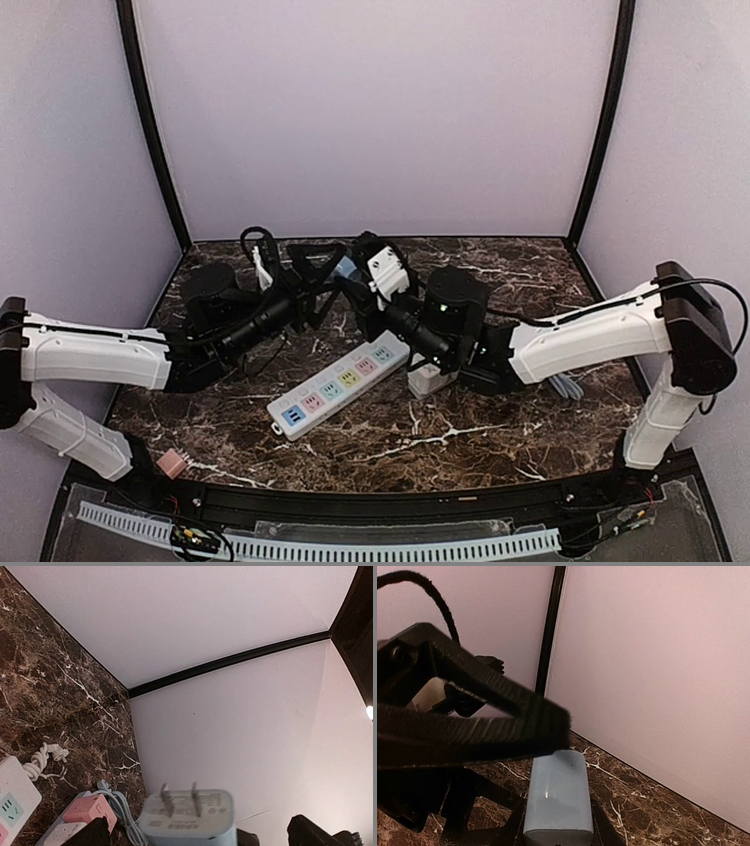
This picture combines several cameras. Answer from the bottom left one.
Input: Please tell me the depth of the plug at pixel (189, 833) as seen from the camera. Report lengths in centimetres. No need to be exact.
Output: 8
